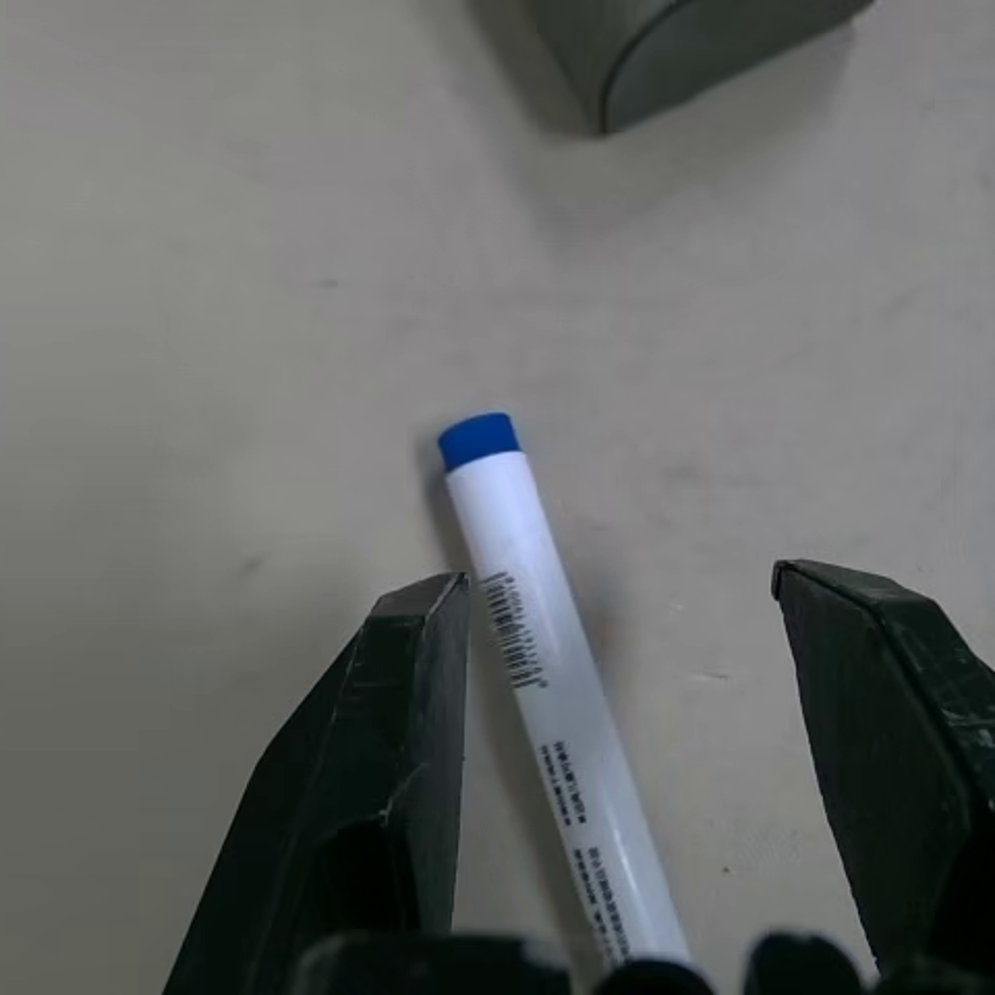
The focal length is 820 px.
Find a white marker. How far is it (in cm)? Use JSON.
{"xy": [492, 488], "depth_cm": 12.8}
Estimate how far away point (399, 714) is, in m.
0.07
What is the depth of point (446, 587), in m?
0.10
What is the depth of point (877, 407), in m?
0.15
